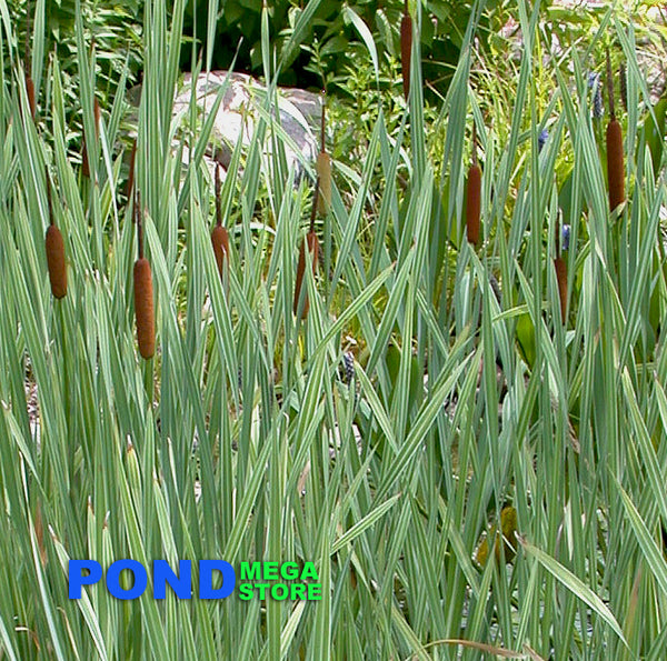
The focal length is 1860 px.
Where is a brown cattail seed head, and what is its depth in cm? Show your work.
Pixel: (145, 309)
Opposite edges: (141, 258), (147, 359)
Size in pixels = √((147 - 141)² + (359 - 258)²) = 101 px
True size ≈ 14.3 cm
Distance from the camera = focal length × true size / size in pixels = 1860 × 14.3 / 101 = 263.3 cm
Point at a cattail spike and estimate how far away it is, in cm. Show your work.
Pixel: (55, 252)
Opposite edges: (47, 172), (60, 298)
Size in pixels = √((60 - 47)² + (298 - 172)²) = 127 px
True size ≈ 18.1 cm
Distance from the camera = focal length × true size / size in pixels = 1860 × 18.1 / 127 = 265.1 cm
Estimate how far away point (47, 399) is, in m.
2.758
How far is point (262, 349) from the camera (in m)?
2.664
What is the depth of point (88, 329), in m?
2.782
